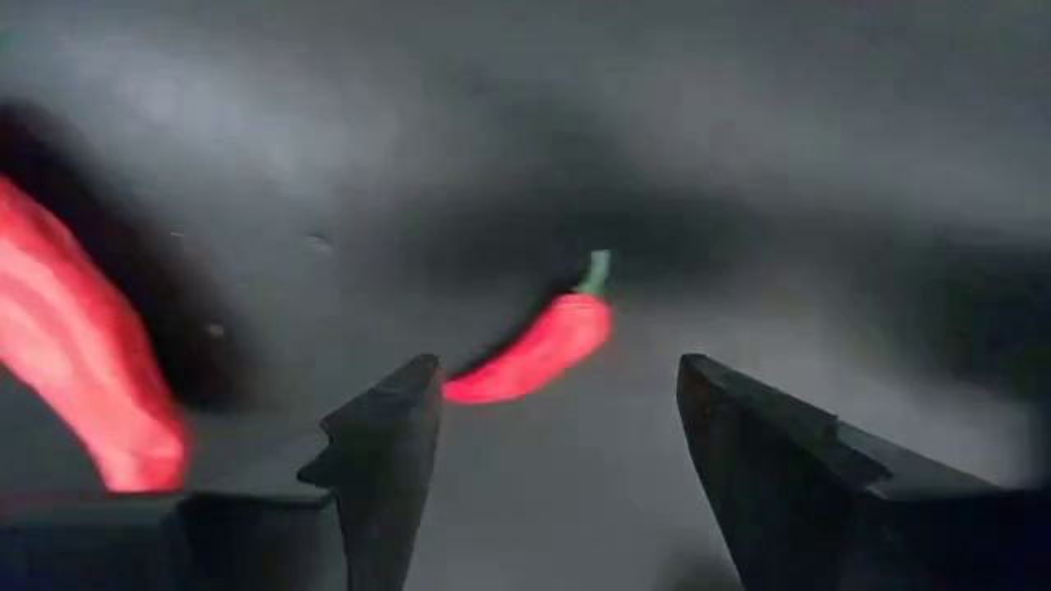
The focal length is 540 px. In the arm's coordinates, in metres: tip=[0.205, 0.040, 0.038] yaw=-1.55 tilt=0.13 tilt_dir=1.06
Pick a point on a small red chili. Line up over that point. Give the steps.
Small red chili: at (534, 348)
Spot straight below the gripper: (577, 325)
Gap right in the picture ≈ -0.011 m
Gap up in the picture ≈ -0.008 m
Picture right, in the arm's axes = (cos(yaw), sin(yaw)) = (cos(-1.55), sin(-1.55)) = (0.021, -1.000)
Picture up, in the arm's axes = (-sin(yaw), cos(yaw)) = (1.000, 0.021)
Move = gap right * picture right + gap up * picture up = -0.011 * (0.021, -1.000) + (-0.008) * (1.000, 0.021) = (-0.008, 0.011) m
New position = tip + move = (0.205, 0.040) + (-0.008, 0.011) = (0.197, 0.051) m
Length of the move = sqrt((-0.008)^2 + 0.011^2) = 0.014 m
Already lined up (within 0.02 m)? 0.014 < 0.02, so yes
